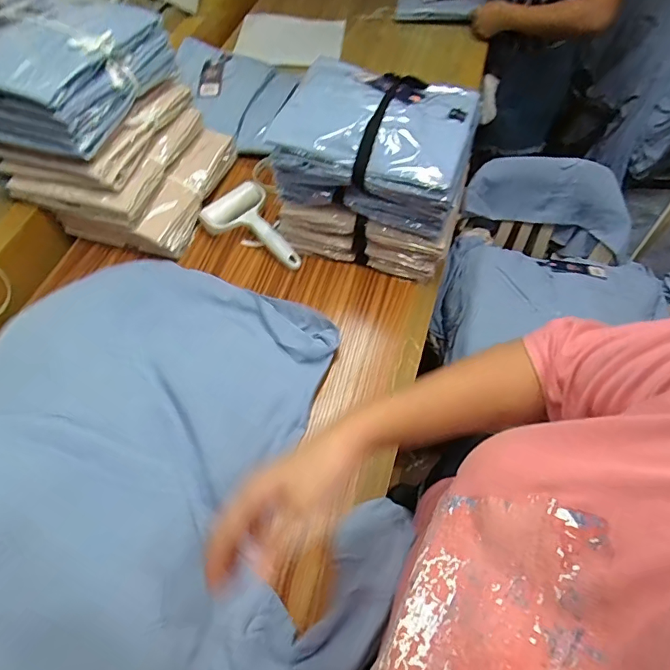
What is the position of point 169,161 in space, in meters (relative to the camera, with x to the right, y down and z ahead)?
(-0.273, -0.285, 0.734)

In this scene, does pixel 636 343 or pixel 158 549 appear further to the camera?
pixel 158 549

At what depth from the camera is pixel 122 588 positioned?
17.26 inches

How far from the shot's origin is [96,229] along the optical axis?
0.733 metres

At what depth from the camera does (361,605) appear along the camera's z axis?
44.2cm

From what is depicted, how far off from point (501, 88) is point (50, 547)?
1.405m

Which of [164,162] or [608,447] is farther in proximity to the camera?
[164,162]

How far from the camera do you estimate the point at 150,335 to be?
1.999 ft

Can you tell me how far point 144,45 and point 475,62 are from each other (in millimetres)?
825

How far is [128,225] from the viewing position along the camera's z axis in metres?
0.681

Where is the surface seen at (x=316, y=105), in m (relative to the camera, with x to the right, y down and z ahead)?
(-0.025, -0.319, 0.620)

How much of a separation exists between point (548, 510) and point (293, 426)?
1.329 ft

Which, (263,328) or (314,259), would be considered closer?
(263,328)

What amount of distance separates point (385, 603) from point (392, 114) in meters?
0.578

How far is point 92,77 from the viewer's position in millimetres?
609

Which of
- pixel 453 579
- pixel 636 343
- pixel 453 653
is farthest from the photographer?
pixel 636 343

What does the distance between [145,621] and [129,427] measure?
201mm

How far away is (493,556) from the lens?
0.845 feet

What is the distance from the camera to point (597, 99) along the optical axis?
1.411m

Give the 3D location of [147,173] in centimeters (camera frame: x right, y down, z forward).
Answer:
(-30.7, -26.5, 72.9)

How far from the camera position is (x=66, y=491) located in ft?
1.504

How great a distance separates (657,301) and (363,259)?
754 millimetres

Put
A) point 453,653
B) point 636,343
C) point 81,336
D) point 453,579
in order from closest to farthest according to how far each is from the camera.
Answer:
point 453,653 → point 453,579 → point 636,343 → point 81,336
